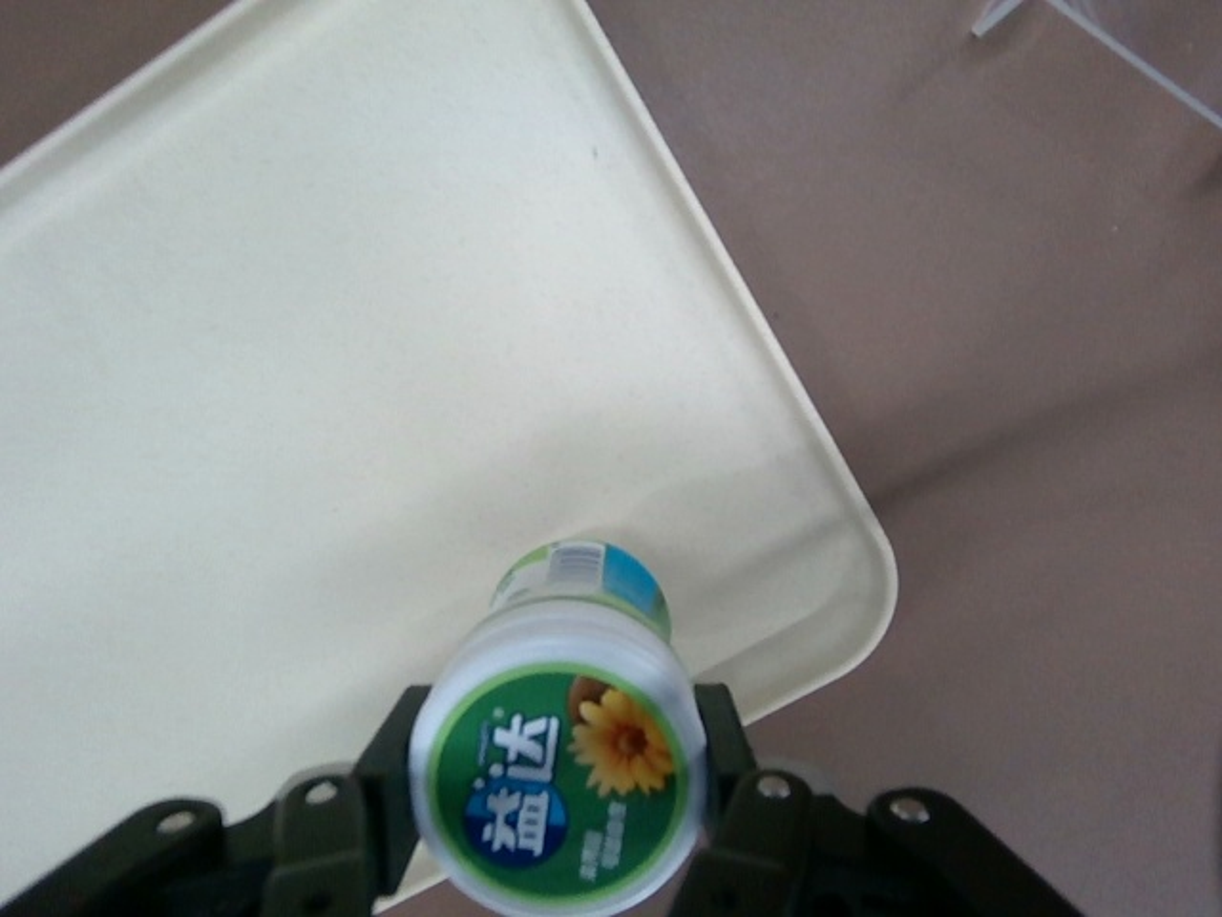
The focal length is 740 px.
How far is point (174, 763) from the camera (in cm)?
26.3
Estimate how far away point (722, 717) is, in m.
0.128
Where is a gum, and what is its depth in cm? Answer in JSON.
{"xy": [562, 767], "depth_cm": 13.1}
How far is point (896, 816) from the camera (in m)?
0.097
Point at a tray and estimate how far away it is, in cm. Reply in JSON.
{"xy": [344, 384], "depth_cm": 23.7}
